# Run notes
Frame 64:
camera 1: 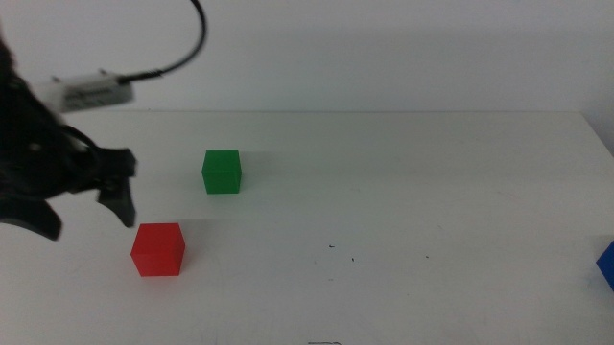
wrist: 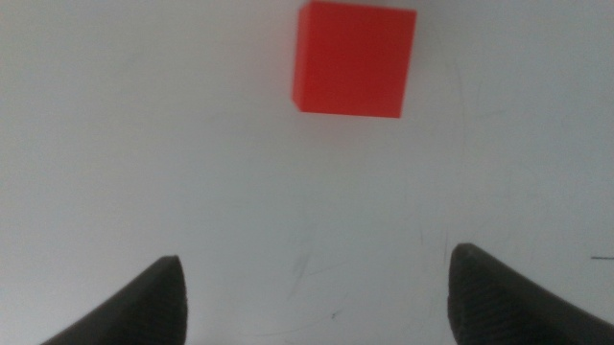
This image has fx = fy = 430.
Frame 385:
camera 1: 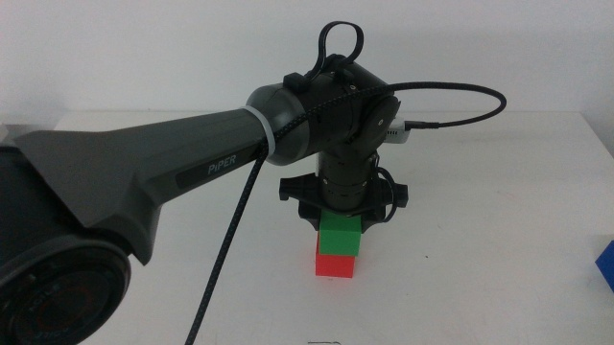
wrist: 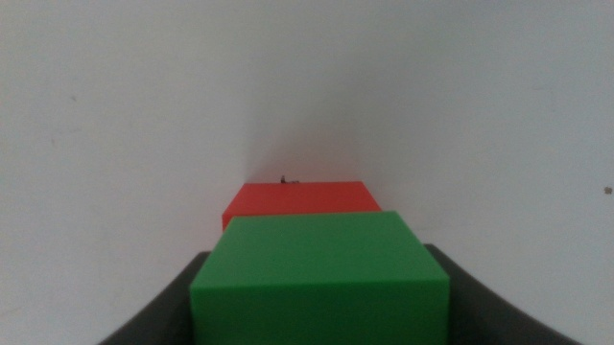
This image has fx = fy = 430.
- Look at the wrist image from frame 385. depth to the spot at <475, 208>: 18.4 cm
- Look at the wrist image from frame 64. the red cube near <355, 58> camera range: 20.4 cm
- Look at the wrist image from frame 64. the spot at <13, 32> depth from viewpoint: 22.6 cm
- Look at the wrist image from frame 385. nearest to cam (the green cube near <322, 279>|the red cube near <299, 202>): the green cube
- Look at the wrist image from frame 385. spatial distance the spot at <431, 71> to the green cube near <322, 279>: 11.5 cm
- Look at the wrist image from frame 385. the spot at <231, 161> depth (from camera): 17.8 cm
